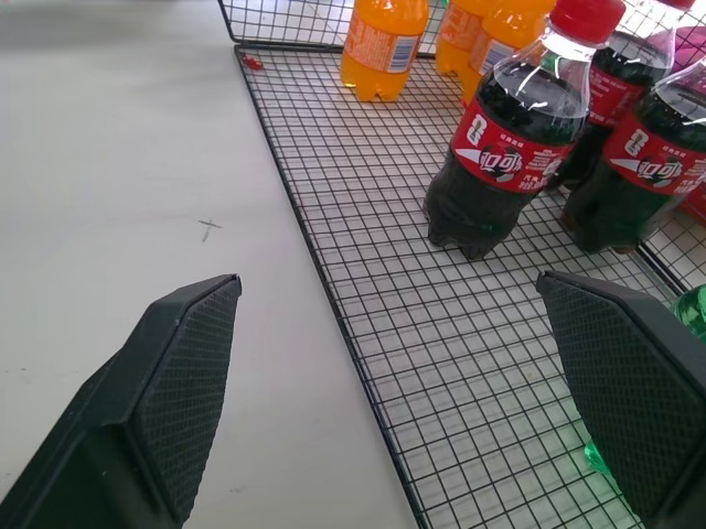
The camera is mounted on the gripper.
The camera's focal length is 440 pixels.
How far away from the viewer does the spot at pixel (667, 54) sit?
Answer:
About 0.292 metres
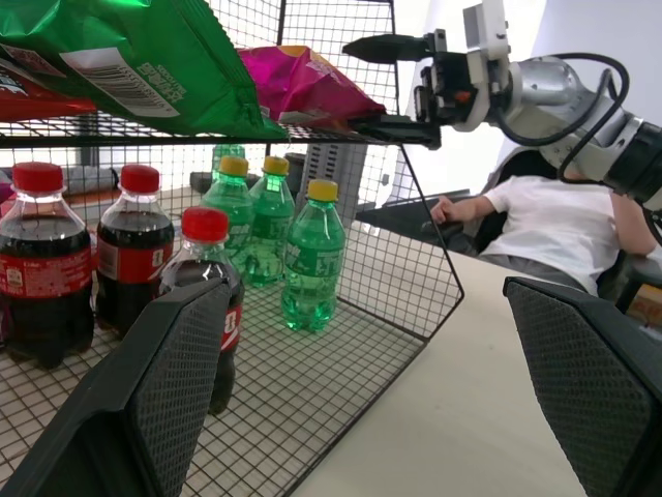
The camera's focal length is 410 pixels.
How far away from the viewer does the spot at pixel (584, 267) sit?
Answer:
About 1.229 metres
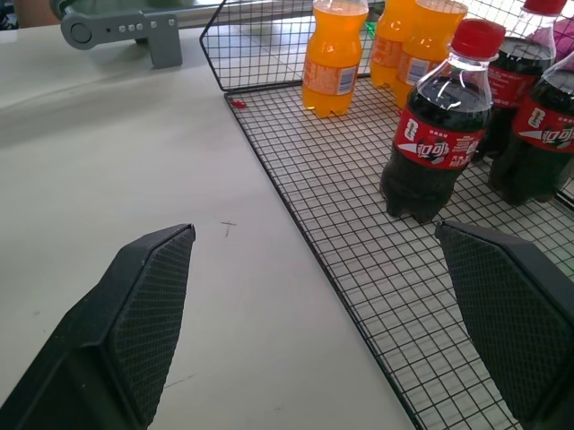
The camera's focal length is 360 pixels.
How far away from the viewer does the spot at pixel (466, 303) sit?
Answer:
About 0.087 metres
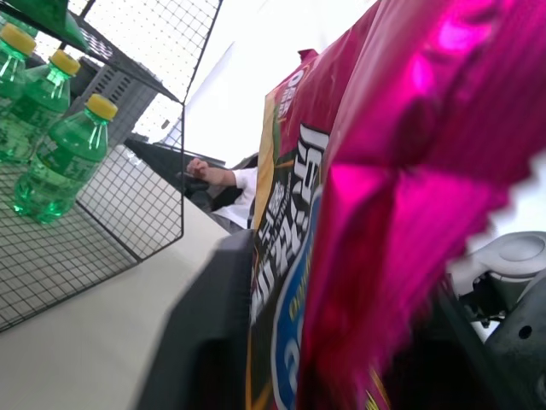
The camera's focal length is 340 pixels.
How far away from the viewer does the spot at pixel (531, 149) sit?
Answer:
About 0.062 metres
